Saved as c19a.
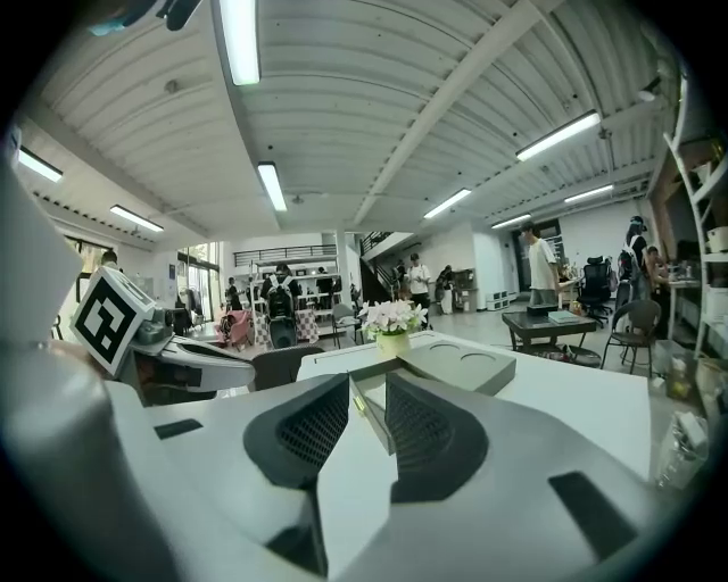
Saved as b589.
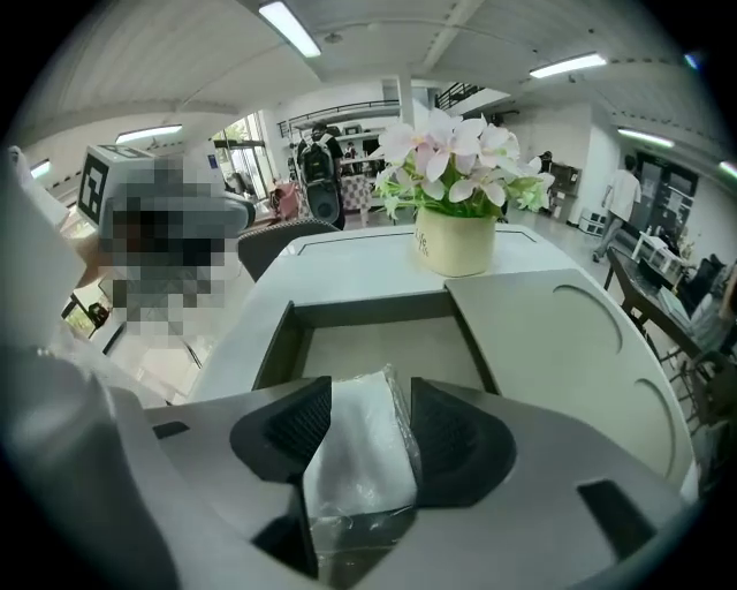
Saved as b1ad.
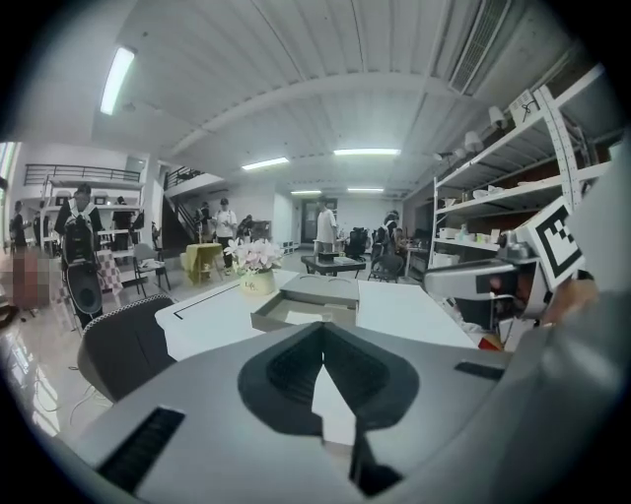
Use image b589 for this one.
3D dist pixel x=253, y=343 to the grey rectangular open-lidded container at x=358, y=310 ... 0.13 m
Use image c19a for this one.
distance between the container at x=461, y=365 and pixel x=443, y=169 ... 3.21 m
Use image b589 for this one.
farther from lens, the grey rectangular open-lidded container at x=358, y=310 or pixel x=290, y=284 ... Pixel x=290, y=284
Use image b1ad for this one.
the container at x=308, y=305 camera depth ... 0.42 m
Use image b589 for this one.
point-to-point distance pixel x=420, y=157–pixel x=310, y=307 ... 0.18 m
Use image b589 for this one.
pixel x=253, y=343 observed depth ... 0.17 m
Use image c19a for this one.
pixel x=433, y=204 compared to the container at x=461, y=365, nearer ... The container at x=461, y=365
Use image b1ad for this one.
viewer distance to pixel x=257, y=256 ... 0.44 m
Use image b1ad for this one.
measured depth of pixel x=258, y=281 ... 0.48 m
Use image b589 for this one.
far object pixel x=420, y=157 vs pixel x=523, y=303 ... Pixel x=420, y=157
